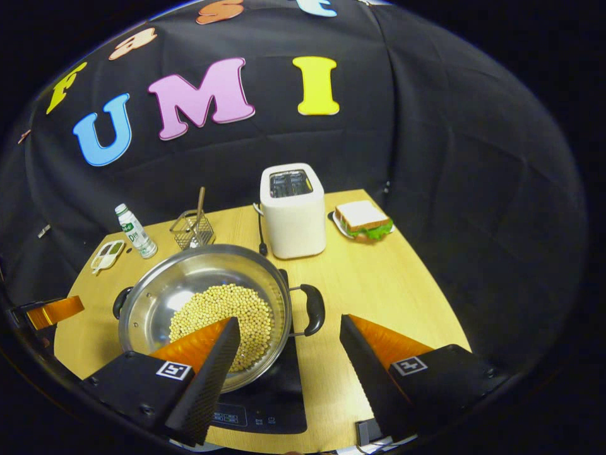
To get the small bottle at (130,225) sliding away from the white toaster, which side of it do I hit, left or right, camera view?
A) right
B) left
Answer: A
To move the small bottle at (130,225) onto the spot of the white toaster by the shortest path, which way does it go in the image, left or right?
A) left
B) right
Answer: B
